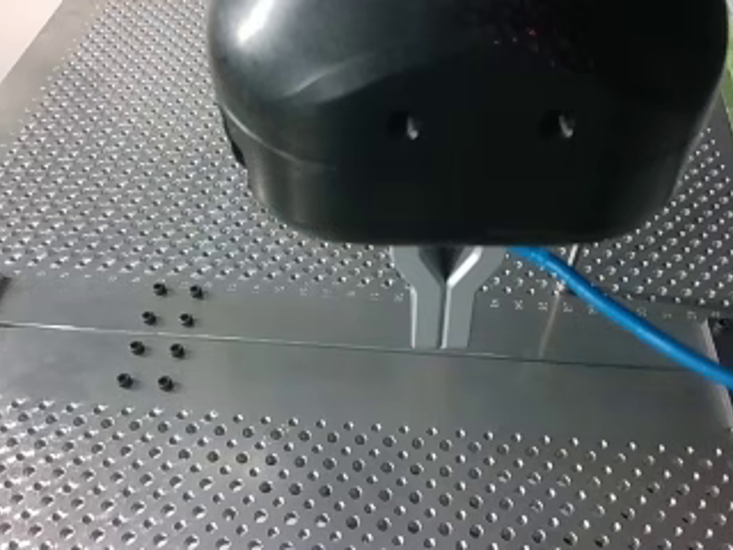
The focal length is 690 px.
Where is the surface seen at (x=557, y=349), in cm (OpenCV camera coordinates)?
(15.0, 5.8, 54.0)

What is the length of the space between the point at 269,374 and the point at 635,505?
0.896 feet

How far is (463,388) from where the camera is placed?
51.6 cm

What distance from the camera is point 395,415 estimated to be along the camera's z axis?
50.1cm

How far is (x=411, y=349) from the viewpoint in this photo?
54.0cm

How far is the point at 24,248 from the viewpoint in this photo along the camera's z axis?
615 millimetres

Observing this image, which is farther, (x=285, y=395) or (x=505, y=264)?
(x=505, y=264)

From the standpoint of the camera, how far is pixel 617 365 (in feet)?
1.738

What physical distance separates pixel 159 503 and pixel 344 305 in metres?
0.205

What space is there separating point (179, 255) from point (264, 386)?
0.160 metres

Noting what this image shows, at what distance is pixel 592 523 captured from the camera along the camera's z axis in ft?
1.462

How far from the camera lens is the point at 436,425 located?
495mm

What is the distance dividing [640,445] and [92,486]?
14.78 inches

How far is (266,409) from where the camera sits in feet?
1.658

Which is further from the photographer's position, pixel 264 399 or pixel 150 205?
pixel 150 205

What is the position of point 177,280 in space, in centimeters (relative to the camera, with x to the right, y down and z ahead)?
(-15.8, 0.5, 59.0)

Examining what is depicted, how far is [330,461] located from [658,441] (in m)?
0.232

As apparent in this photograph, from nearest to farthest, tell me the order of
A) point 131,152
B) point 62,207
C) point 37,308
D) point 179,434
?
point 179,434 → point 37,308 → point 62,207 → point 131,152

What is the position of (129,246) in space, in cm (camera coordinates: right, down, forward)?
(-20.6, -2.5, 61.7)

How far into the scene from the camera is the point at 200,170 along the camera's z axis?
0.686 m

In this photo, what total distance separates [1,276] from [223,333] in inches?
7.84

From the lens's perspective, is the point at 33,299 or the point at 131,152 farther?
the point at 131,152

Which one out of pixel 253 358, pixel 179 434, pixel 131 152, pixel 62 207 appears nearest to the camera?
pixel 179 434
